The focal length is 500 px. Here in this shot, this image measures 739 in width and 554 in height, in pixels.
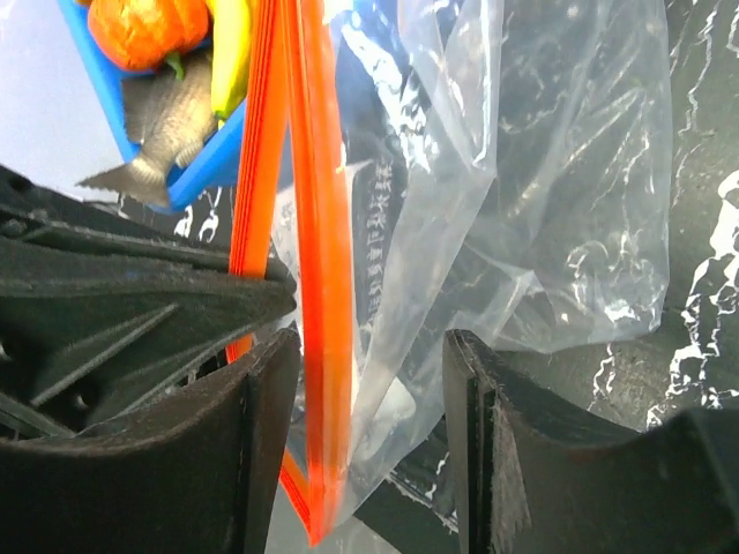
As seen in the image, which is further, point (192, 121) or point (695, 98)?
point (192, 121)

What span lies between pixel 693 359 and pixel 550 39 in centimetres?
21.9

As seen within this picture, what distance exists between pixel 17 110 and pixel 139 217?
0.154 metres

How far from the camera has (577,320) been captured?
315 mm

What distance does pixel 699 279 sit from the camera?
0.277 m

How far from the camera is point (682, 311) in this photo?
0.281 meters

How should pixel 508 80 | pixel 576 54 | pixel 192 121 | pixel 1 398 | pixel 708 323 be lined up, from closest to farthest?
pixel 1 398, pixel 708 323, pixel 576 54, pixel 508 80, pixel 192 121

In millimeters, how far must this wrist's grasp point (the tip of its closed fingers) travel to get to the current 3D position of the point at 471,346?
36

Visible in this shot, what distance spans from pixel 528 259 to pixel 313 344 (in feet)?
0.761

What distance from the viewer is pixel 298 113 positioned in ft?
0.390

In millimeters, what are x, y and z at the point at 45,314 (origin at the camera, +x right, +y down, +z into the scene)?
(-90, 11, 144)

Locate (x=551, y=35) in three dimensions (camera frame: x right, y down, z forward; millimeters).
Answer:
(119, -158, 320)

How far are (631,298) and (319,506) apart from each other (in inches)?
9.12

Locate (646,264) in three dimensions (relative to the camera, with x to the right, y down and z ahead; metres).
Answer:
(0.167, -0.007, 0.292)

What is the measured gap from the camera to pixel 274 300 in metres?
0.164

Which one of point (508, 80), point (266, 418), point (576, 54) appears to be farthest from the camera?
point (508, 80)

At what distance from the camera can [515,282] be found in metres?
0.334

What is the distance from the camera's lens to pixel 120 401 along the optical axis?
164 mm

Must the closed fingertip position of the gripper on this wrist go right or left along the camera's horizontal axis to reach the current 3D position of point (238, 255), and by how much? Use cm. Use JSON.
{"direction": "left", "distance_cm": 4.0}

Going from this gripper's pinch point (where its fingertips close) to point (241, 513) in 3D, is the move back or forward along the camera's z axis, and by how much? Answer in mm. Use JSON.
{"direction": "back", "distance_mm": 56}

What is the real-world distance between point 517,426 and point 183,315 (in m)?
0.116

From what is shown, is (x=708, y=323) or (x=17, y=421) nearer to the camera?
(x=17, y=421)

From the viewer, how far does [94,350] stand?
15.1 centimetres

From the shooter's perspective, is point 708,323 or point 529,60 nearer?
point 708,323

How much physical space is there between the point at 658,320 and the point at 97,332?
0.288 metres

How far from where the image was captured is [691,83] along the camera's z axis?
0.277 m

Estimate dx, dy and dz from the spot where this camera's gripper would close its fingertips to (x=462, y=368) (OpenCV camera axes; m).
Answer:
(0.022, 0.003, -0.033)
